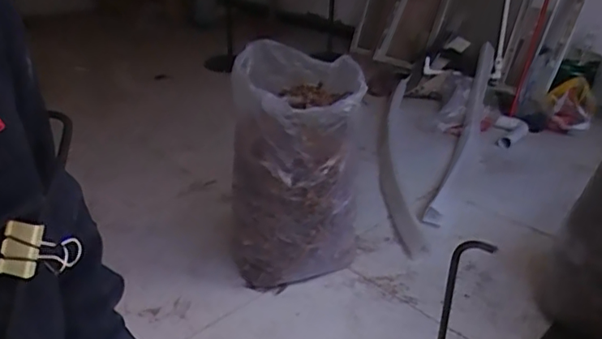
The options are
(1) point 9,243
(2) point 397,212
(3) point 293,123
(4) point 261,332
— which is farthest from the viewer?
(2) point 397,212

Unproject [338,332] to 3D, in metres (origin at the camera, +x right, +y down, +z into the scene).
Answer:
(0.120, 0.518, 1.744)

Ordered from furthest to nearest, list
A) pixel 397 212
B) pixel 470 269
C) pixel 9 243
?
pixel 397 212 > pixel 470 269 > pixel 9 243

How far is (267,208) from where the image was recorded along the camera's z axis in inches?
67.98

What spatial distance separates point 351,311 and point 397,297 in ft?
0.536

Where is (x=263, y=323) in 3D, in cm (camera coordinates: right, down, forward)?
(-12.4, 50.7, 180.5)

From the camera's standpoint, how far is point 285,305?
1.875 meters

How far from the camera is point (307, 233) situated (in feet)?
5.792

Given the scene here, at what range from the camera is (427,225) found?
230.5cm

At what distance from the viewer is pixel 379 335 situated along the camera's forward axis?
1.727 metres

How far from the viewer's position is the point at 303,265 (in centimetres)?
178.5

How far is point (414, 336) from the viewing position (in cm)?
168.9

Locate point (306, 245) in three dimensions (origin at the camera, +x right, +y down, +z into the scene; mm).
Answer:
(17, 243, 1757)

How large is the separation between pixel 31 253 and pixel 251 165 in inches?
56.47

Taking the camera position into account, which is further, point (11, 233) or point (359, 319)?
point (359, 319)

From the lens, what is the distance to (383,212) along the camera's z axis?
2235mm

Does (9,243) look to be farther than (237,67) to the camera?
No

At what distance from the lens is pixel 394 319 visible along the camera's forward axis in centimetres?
176.8

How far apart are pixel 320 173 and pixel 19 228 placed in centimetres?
149.8

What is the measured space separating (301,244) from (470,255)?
638 millimetres

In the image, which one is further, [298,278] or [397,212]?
[397,212]

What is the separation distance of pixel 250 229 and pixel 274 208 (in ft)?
0.517

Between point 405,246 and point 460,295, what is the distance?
0.278m
